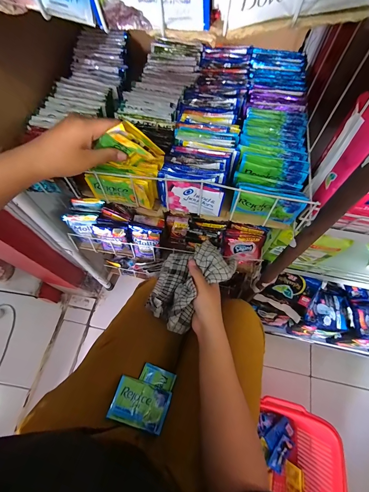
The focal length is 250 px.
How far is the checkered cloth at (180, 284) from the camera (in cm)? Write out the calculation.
Endpoints: (215, 246), (157, 318)
Actual span ≈ 16.8 cm
Span in the image = √((215 − 157)² + (318 − 246)²) = 92 px
Distance from the camera = focal length × actual span / span in the image = 250 × 16.8 / 92 = 45.7 cm
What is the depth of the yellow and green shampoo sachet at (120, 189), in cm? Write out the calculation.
Endpoints: (88, 186), (154, 195)
Actual span ≈ 10.2 cm
Span in the image = √((154 − 88)² + (195 − 186)²) = 67 px
Distance from the camera = focal length × actual span / span in the image = 250 × 10.2 / 67 = 38.1 cm
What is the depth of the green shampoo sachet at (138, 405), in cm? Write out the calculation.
Endpoints: (113, 396), (166, 414)
Actual span ≈ 9.5 cm
Span in the image = √((166 − 113)² + (414 − 396)²) = 56 px
Distance from the camera = focal length × actual span / span in the image = 250 × 9.5 / 56 = 42.4 cm
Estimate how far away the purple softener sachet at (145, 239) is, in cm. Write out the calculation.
Endpoints: (145, 225), (145, 259)
Actual span ≈ 8.3 cm
Span in the image = 259 − 225 = 34 px
Distance from the camera = focal length × actual span / span in the image = 250 × 8.3 / 34 = 61.0 cm
